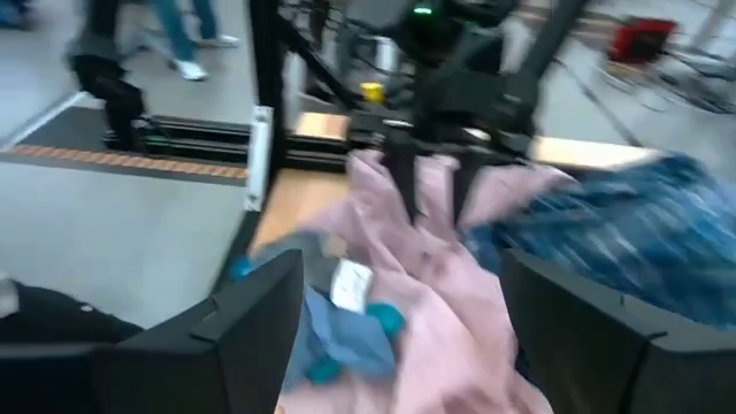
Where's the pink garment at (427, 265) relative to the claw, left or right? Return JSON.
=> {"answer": "right"}
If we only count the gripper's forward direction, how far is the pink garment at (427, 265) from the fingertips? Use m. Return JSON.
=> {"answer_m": 0.27}
